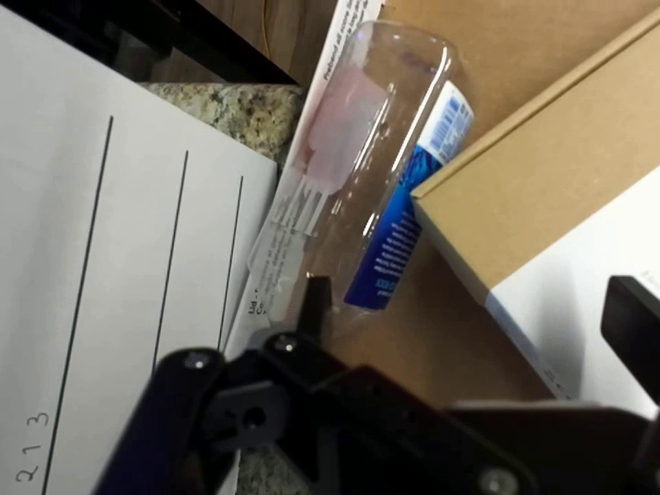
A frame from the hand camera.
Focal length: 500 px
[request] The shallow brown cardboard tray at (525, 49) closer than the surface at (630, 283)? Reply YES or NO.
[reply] NO
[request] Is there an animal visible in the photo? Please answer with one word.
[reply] No
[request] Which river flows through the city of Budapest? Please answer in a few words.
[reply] The Danube River
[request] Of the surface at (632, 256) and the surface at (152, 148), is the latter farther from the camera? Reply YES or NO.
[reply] YES
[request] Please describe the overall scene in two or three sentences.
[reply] A clear plastic bottle with a blue and white label lies on a brown cardboard surface, next to a brown and white box. On the left is a white sheet bearing dark lines and handwritten digits, with a speckled stone surface visible beyond it. Black gripper parts occupy the lower part of the view.
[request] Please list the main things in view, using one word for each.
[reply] Bottle, cardboard, paper, gripper, granite
